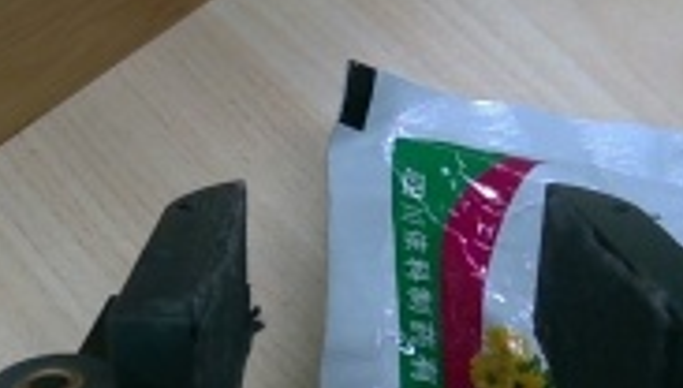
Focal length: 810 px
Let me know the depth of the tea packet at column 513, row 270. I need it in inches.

4.6 inches

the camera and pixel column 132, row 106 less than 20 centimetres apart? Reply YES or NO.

YES

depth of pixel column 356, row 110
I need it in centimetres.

12.5 centimetres

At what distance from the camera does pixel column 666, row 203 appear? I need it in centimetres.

12.6 centimetres

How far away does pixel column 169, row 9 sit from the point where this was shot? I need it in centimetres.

14.3 centimetres

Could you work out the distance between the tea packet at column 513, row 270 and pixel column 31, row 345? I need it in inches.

2.9 inches

